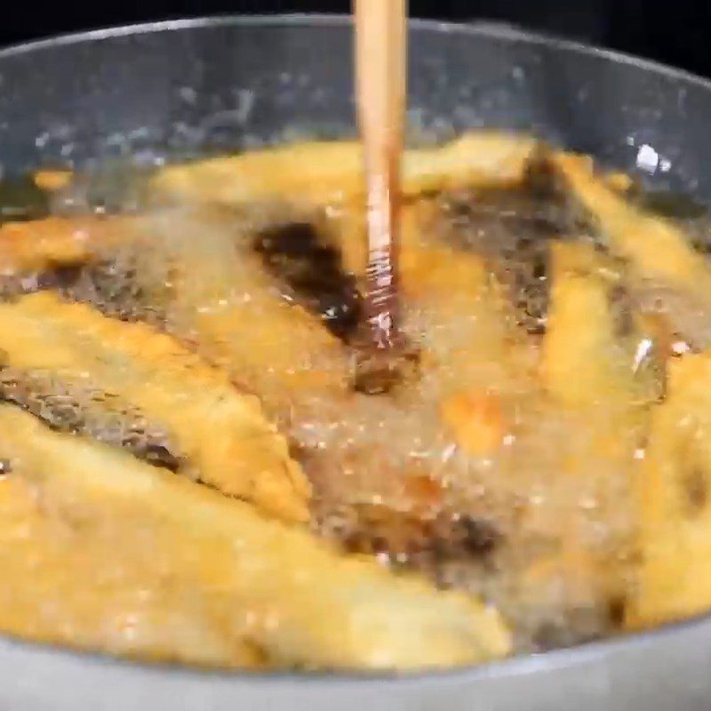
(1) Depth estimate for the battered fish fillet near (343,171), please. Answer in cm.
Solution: 48.2 cm.
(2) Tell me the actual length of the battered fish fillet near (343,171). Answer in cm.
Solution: 11.0 cm, roughly.
